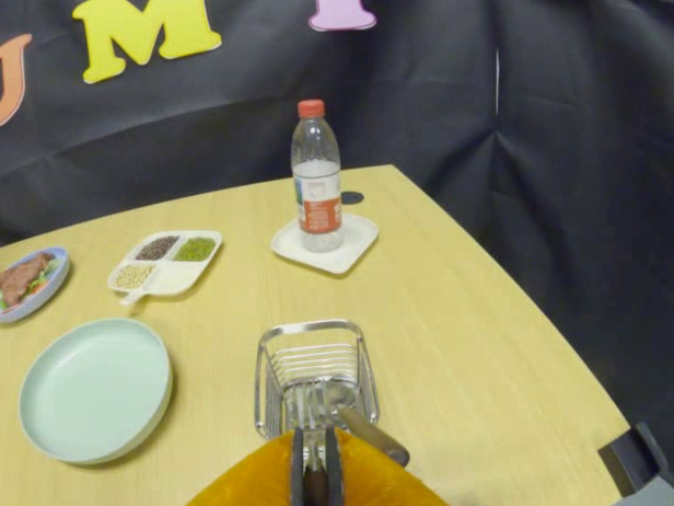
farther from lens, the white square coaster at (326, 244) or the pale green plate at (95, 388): the white square coaster
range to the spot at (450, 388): 11 in
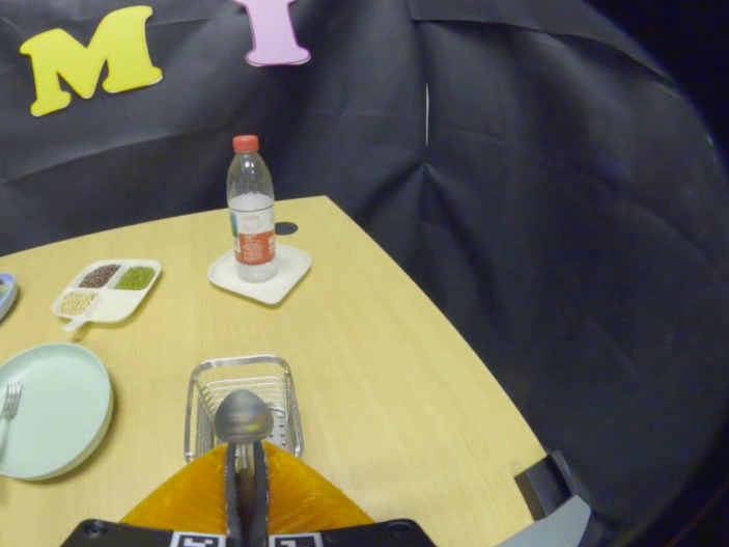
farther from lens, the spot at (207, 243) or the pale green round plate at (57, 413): the spot at (207, 243)
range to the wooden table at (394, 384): 13 in
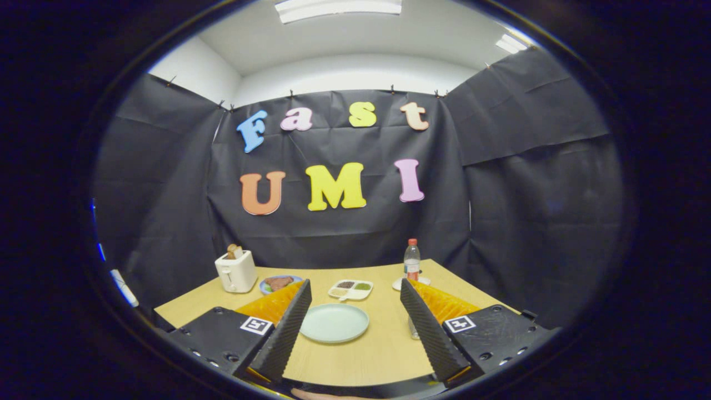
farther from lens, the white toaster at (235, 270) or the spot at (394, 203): the spot at (394, 203)
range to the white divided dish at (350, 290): 25 in
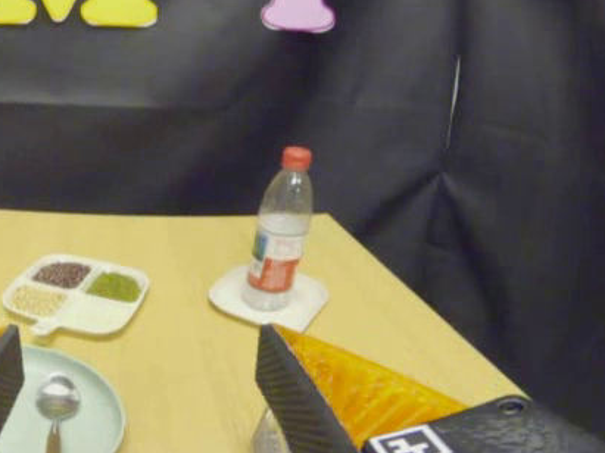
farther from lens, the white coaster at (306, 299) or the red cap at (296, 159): the white coaster
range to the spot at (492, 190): 40 in
